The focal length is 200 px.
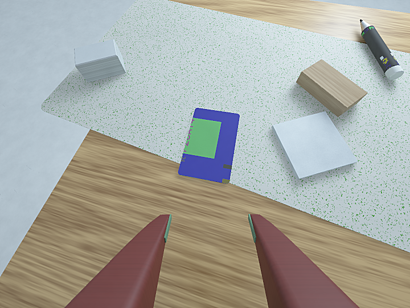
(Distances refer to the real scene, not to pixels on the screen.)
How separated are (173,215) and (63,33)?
164.7 cm

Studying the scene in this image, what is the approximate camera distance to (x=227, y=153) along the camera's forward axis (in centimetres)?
21.1

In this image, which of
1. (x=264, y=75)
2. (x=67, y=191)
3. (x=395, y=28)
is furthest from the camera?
(x=395, y=28)

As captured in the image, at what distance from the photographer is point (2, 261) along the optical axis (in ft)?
2.448

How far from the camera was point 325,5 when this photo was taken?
312mm

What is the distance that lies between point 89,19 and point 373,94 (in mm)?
1708

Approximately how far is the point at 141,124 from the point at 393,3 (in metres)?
1.961

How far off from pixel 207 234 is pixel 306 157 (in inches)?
4.92

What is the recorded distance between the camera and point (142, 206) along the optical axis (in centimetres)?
19.2

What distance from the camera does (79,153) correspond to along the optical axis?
0.218m

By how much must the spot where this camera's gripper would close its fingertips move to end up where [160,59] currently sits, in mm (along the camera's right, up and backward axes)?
(-66, 175, -139)

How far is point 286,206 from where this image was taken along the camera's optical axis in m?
0.188

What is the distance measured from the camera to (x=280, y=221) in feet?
0.599

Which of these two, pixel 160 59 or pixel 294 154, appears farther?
pixel 160 59

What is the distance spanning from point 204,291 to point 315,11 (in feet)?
1.326

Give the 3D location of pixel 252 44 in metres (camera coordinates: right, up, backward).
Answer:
(0.068, 0.156, -0.280)

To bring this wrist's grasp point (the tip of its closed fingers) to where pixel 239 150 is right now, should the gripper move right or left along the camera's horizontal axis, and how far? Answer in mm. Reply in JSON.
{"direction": "right", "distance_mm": 34}

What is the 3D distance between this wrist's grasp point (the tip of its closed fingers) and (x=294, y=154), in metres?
0.120

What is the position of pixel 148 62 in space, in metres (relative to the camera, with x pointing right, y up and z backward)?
(-0.078, 0.127, -0.272)

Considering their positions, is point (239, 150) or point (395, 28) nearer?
point (239, 150)

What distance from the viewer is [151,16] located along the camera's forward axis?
31.2 cm

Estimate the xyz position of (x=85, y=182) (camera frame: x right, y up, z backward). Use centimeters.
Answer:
(-12.4, -2.9, -20.4)

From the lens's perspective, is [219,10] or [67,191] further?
[219,10]

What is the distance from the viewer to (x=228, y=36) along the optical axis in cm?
28.8

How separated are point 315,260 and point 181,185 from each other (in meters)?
0.136

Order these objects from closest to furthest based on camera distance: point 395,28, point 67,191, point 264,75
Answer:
1. point 67,191
2. point 264,75
3. point 395,28
